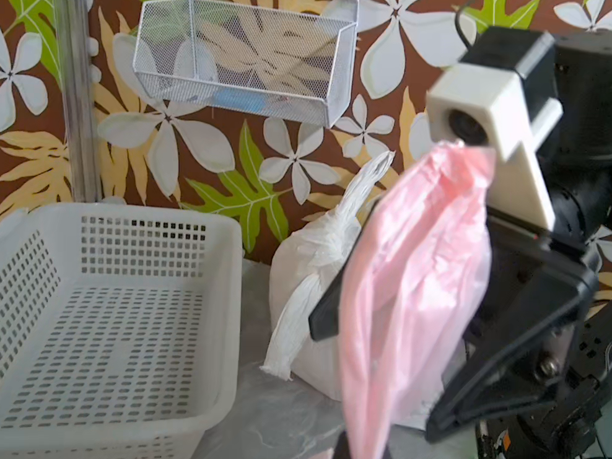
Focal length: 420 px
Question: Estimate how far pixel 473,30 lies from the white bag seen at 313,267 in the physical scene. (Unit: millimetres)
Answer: 375 millimetres

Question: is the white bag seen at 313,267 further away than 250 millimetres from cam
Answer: yes

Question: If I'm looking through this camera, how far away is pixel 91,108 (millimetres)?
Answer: 785 millimetres

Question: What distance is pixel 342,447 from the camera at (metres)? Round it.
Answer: 0.09 metres

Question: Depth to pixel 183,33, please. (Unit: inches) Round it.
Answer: 27 inches

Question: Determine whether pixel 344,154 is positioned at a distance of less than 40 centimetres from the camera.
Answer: no

